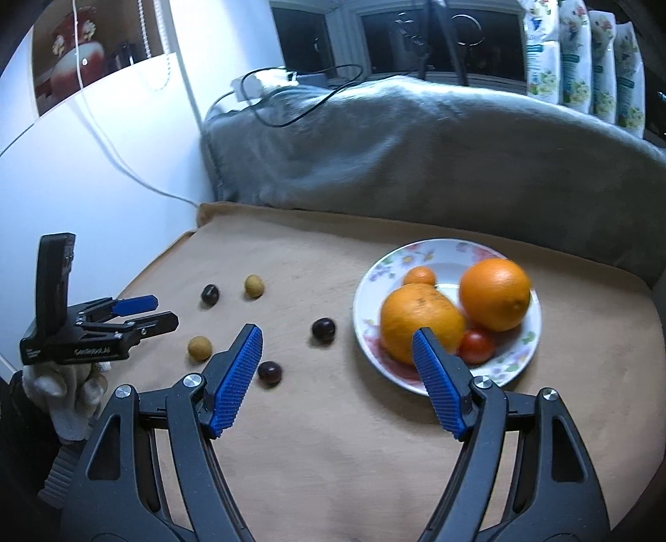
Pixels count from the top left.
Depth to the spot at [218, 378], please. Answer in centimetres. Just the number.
7.5
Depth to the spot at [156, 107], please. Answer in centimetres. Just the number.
32.7
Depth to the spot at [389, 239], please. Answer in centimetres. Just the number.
33.2
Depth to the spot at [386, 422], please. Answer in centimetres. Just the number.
17.3
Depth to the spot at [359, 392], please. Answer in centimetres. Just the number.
19.7
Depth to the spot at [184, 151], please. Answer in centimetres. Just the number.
41.6
